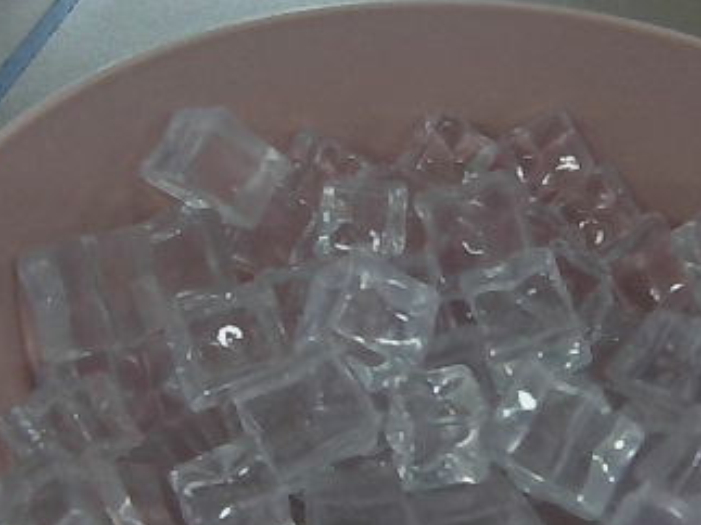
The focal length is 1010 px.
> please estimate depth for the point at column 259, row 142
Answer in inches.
approx. 9.6 inches
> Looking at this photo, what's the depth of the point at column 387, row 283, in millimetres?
approx. 231 millimetres
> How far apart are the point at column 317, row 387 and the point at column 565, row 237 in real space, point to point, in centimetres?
approx. 7.7 centimetres
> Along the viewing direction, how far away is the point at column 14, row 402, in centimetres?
approx. 19.7 centimetres
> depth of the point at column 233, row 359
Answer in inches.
approx. 8.7 inches
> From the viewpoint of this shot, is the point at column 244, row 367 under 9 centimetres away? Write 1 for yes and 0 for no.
0
